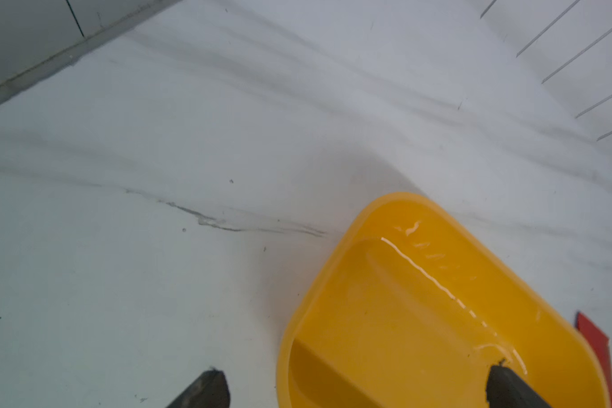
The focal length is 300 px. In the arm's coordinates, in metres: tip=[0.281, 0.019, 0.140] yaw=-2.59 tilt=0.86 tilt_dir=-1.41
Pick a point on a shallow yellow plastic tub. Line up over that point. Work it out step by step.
Shallow yellow plastic tub: pixel (415, 310)
Going straight down, the gripper lands at: (263, 341)
Offset right in the image ≈ 0.126 m
Offset up in the image ≈ 0.018 m
Image right, in the arm's axes = (cos(yaw), sin(yaw)) = (cos(-2.59), sin(-2.59)) = (-0.852, -0.524)
Image up, in the arm's axes = (-sin(yaw), cos(yaw)) = (0.524, -0.852)
Move = offset right · image right + offset up · image up = 0.126 · (-0.852, -0.524) + 0.018 · (0.524, -0.852) = (-0.098, -0.081) m
Goal = tip + move = (0.281, 0.019) + (-0.098, -0.081) = (0.183, -0.062) m
Length of the move = √((-0.098)² + (-0.081)²) = 0.127 m
Already lined up (within 0.02 m)? 0.127 ≥ 0.02, so no
